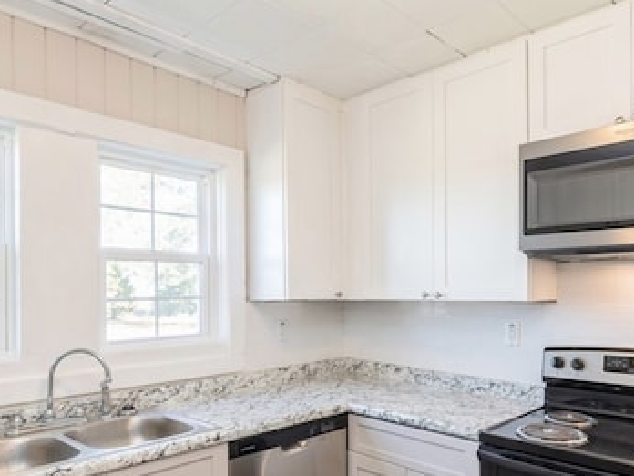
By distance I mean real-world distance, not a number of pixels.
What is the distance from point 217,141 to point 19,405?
58.8 inches

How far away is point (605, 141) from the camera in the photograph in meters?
1.80

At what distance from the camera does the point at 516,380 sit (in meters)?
2.33

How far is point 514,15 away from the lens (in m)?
2.06

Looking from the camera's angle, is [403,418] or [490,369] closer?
[403,418]

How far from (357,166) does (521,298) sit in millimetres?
1162

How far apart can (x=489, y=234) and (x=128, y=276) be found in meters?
1.66

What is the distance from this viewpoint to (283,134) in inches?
106

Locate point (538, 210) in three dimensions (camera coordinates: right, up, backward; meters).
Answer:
(0.87, 0.10, -1.98)

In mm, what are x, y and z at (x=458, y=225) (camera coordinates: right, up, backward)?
(648, 52, -2332)

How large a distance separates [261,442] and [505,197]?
1.42 meters

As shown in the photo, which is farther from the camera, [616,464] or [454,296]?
[454,296]

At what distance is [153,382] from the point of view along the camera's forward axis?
2.39 metres

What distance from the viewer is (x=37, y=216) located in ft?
7.16

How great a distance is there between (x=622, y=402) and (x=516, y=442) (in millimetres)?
599

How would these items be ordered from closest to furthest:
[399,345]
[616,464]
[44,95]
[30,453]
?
[616,464] < [30,453] < [44,95] < [399,345]

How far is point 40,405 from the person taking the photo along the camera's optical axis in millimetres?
2084

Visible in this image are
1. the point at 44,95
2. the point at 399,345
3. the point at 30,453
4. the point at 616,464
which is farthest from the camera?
the point at 399,345

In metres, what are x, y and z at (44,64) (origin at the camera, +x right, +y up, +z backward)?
(-1.06, 0.66, -2.27)

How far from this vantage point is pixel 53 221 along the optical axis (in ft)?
7.28

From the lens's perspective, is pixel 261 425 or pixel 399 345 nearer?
pixel 261 425

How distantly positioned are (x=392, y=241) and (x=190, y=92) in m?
1.23

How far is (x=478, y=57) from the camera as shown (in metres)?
2.34
